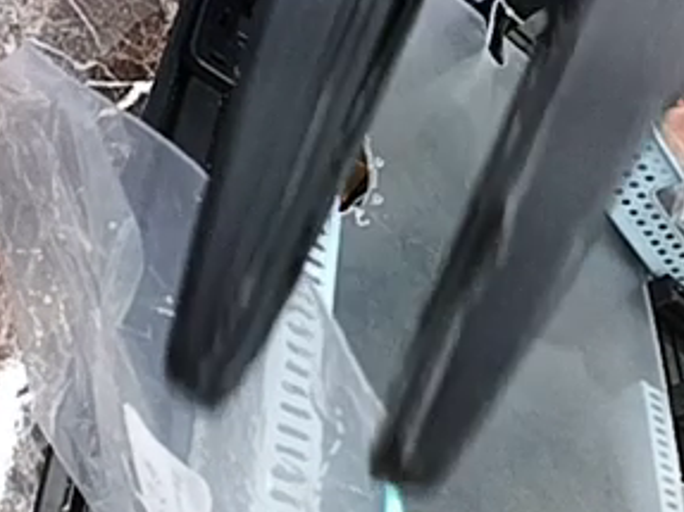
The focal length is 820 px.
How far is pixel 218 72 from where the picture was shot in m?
0.432

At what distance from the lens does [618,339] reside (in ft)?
2.111

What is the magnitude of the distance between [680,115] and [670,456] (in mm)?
294

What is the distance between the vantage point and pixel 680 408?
25.96 inches

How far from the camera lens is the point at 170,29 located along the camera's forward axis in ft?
1.410

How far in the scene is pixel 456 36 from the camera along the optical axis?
2.220 ft

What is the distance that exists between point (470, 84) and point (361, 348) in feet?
1.023

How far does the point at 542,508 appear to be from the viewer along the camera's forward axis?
1.554 ft

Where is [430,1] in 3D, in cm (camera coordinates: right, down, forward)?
(7.5, -21.6, 66.8)

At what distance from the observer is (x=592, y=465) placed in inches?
20.99

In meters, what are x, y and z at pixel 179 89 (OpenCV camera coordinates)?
(-0.085, -0.086, 0.414)

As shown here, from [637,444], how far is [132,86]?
0.447m

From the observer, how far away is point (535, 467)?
1.596 ft

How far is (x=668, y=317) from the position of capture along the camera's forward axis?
28.53 inches

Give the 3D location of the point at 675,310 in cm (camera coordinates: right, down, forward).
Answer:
(31.0, 5.7, 72.3)
